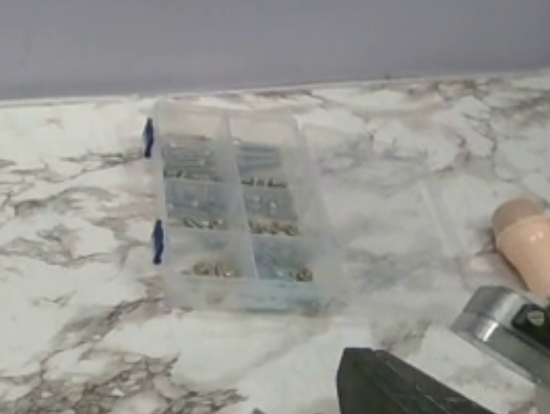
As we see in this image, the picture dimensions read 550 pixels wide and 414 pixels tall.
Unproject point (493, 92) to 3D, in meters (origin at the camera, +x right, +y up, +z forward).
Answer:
(0.235, 0.124, 0.948)

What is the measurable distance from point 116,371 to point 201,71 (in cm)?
35.1

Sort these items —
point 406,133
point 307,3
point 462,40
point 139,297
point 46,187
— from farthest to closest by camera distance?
point 462,40 → point 406,133 → point 307,3 → point 46,187 → point 139,297

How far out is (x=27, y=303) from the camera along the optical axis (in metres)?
0.568

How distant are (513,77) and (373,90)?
7.57 inches

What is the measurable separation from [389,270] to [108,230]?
23.9 cm

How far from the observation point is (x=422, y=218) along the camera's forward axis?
0.761 m

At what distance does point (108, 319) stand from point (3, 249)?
0.100m

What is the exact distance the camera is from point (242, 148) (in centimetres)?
73.9

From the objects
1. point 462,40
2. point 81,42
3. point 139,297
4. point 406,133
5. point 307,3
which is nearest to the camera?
point 139,297

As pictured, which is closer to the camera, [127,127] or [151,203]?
[151,203]

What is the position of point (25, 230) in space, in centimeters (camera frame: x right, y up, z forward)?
(-19.5, -1.8, 61.5)

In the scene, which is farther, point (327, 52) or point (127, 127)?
point (327, 52)

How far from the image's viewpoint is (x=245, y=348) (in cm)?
59.9

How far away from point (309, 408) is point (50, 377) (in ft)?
0.605

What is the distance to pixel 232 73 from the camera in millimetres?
819

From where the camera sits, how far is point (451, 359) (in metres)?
0.653

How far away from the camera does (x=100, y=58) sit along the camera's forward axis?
28.96 inches

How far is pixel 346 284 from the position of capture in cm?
67.6

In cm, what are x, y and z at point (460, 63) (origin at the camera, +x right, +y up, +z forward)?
(20.1, 15.7, 95.4)

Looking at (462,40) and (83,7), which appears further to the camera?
(462,40)

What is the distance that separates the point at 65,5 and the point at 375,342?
0.377 meters

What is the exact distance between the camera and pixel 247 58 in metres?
0.811
